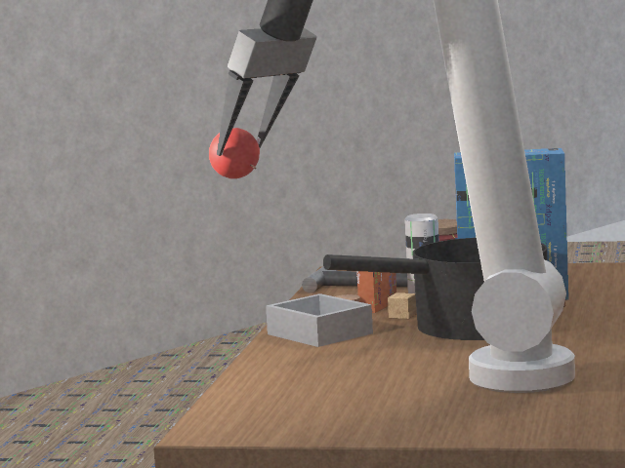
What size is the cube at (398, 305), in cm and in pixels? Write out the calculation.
Physical size ~ 4.2 cm
Endpoints: (388, 305), (415, 305)
Size in pixels = 415 - 388 = 27 px
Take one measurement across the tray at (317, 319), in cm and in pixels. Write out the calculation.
Physical size ~ 16.3 cm
Endpoints: (267, 331), (371, 308)
Size in pixels = sqrt((371 - 267)**2 + (331 - 308)**2) = 107 px
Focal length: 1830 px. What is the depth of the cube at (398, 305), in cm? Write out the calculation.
Distance from the camera = focal length * physical size / size in pixels = 1830 * 4.2 / 27 = 284.7 cm
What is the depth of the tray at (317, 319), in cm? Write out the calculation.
Distance from the camera = focal length * physical size / size in pixels = 1830 * 16.3 / 107 = 278.8 cm
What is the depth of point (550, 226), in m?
2.855
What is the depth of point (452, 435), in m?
2.189
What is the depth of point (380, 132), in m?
6.601
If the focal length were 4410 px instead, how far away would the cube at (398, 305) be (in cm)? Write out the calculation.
Distance from the camera = focal length * physical size / size in pixels = 4410 * 4.2 / 27 = 686.0 cm
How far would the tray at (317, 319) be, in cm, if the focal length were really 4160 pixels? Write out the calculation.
Distance from the camera = focal length * physical size / size in pixels = 4160 * 16.3 / 107 = 633.7 cm
